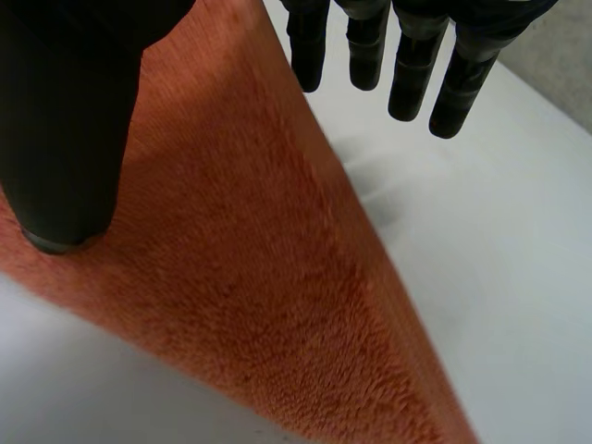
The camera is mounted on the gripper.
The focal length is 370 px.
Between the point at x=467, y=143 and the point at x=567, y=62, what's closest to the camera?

The point at x=467, y=143

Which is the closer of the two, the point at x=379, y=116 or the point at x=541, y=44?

The point at x=379, y=116

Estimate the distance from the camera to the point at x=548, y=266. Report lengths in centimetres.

24.2 cm

